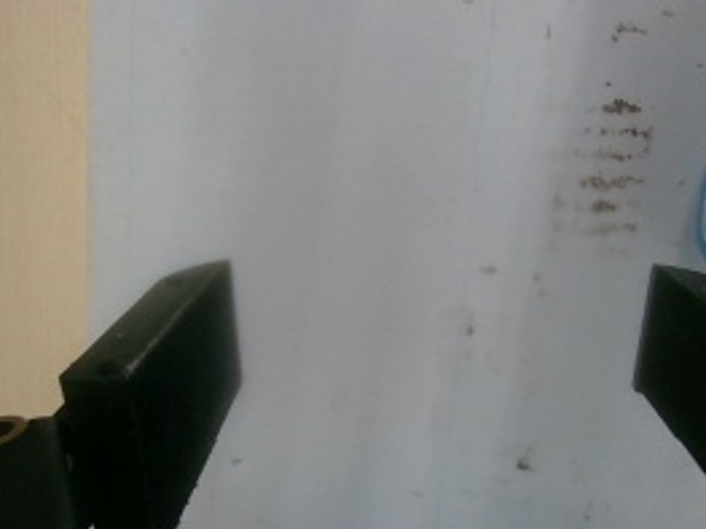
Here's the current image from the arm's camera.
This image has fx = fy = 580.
Distance from the point at x=632, y=452 to the point at x=328, y=409 in millimetres? Reply in plain English.

It comes to 155 millimetres.

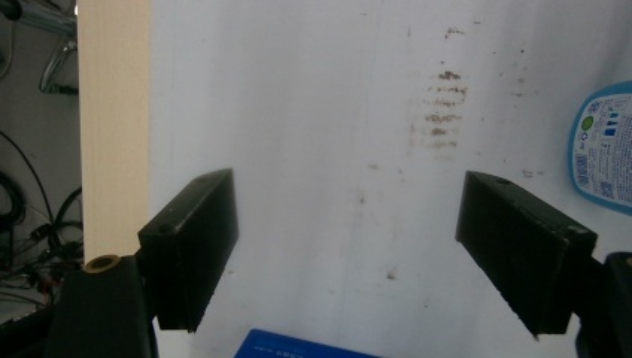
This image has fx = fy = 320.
Distance from the point at x=191, y=109 to the point at x=517, y=61 in millimetres? Reply in plain English.

It comes to 279 millimetres.

